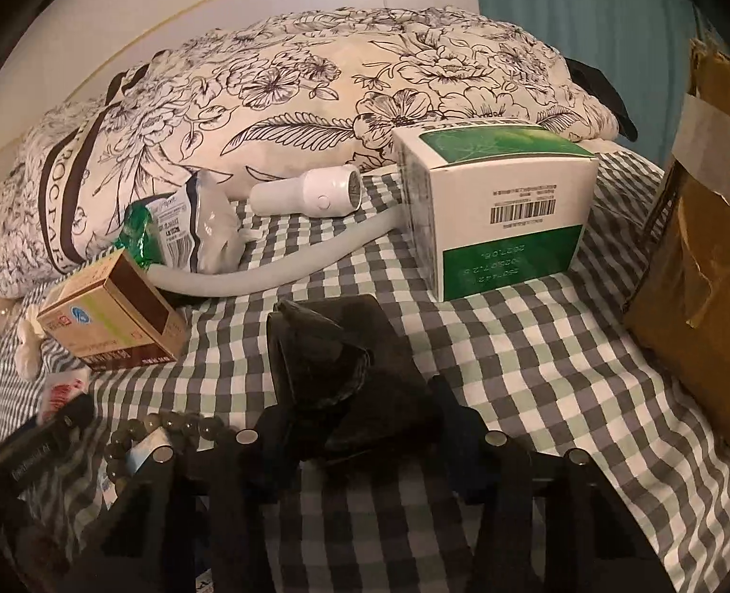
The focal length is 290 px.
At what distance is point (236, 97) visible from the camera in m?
0.24

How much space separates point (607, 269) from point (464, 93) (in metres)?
0.25

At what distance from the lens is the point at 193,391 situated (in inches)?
5.16

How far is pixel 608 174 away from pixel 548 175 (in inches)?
8.91

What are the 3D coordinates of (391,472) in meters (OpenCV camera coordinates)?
(0.009, 0.064, 0.092)

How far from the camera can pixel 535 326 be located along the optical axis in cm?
12.4

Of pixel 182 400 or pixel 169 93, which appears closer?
pixel 182 400

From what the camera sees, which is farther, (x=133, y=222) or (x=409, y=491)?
(x=133, y=222)

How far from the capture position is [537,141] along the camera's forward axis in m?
0.11

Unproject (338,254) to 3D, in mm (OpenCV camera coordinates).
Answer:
(-17, -27, 183)

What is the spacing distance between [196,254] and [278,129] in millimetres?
162

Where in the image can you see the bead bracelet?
(147, 429)

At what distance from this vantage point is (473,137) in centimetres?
11.4

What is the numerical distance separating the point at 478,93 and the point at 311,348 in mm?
335

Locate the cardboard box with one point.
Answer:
[696,281]

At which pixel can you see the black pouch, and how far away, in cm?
(333, 362), 9.9 cm

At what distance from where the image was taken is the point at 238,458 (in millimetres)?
65

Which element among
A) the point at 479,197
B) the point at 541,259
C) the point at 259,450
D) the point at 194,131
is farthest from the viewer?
the point at 194,131

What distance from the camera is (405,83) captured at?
0.849 feet

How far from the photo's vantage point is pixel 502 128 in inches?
4.78
